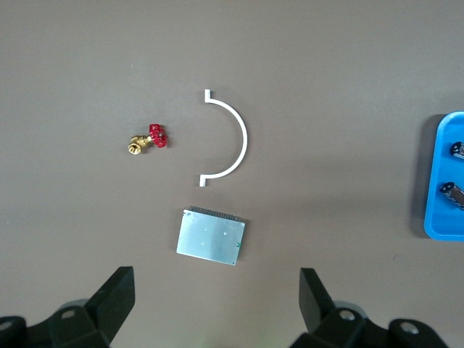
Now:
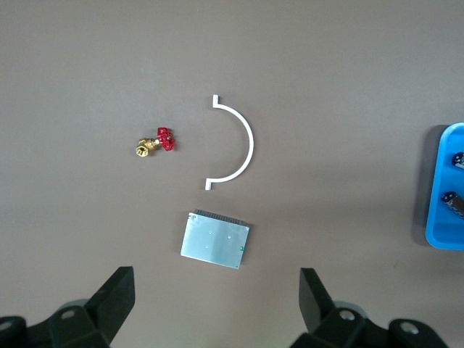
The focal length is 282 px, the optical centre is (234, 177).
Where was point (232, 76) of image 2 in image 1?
[224, 70]
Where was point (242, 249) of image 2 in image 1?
[238, 245]
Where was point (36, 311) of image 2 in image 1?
[36, 311]
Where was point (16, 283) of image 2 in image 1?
[13, 285]
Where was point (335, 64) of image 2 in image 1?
[328, 55]
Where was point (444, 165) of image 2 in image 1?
[442, 155]
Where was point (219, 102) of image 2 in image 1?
[211, 97]
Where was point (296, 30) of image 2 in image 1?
[288, 20]
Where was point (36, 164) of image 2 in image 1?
[28, 165]
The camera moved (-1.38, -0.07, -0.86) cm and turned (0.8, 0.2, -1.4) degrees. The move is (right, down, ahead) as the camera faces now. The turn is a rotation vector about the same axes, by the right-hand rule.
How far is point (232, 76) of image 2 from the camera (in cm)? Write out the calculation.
Same point in image 1: (224, 70)
Lens distortion: small
With the camera's turn undone = (224, 70) rotated by (-0.8, -0.2, 1.4) degrees = (226, 74)
Parallax in x = 226 - 232 = -6 px, too small to triangulate
Depth: about 58.1 cm
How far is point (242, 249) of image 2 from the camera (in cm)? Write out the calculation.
Same point in image 1: (238, 245)
Lens distortion: small
With the camera's turn undone = (238, 245) rotated by (-0.8, -0.2, 1.4) degrees = (235, 249)
Parallax in x = 235 - 242 = -7 px, too small to triangulate
Depth: about 59.8 cm
